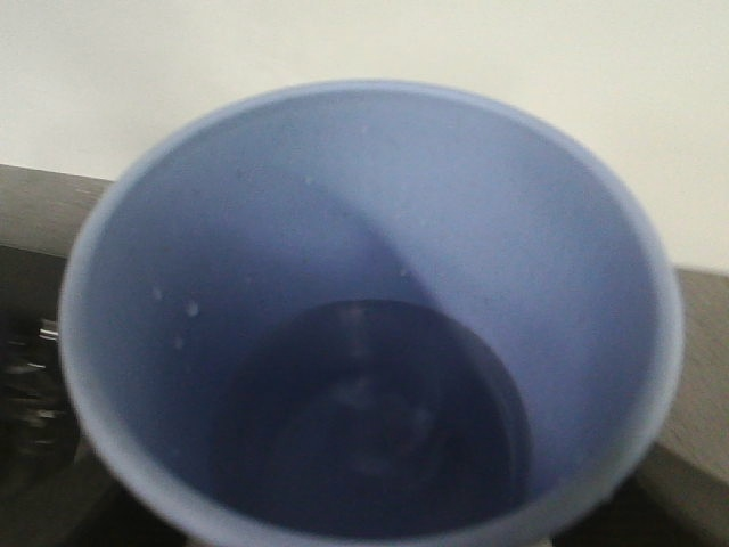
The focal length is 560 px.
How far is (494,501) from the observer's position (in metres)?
0.098

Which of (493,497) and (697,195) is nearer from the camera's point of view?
(493,497)

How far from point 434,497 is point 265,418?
38mm

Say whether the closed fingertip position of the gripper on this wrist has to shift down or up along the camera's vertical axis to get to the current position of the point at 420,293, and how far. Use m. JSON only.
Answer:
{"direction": "up", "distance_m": 0.025}

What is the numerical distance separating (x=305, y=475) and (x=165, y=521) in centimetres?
5.5

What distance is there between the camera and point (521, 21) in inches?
11.82

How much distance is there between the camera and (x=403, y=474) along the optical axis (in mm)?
120

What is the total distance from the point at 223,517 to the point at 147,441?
1.5 cm

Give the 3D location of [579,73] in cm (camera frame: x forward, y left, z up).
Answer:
(30.9, -11.6, 10.4)

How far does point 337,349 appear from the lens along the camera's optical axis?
0.423ft

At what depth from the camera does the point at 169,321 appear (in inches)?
3.55

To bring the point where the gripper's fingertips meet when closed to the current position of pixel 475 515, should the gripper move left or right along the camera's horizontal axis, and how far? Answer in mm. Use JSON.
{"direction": "right", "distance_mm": 19}

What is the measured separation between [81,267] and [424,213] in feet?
0.197

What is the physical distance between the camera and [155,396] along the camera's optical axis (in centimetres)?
8.3

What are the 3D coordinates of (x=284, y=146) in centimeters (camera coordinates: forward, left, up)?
(10.1, 1.5, 2.1)

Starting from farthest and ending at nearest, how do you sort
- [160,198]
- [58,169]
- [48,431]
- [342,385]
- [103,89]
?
[58,169], [103,89], [48,431], [342,385], [160,198]

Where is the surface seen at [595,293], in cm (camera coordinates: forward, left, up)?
(8.6, -3.5, -0.5)

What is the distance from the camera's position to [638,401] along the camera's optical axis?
0.076 meters

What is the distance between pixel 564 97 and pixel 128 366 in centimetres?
30.2

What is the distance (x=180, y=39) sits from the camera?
1.209ft

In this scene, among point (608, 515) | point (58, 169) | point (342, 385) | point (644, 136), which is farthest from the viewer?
point (58, 169)

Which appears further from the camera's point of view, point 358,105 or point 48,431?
point 48,431

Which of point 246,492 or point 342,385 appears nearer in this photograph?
point 246,492

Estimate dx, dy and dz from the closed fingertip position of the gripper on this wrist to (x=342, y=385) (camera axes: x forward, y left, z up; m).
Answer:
(0.013, 0.007, 0.003)

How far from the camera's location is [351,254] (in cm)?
11.7

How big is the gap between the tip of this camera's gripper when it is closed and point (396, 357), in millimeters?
16
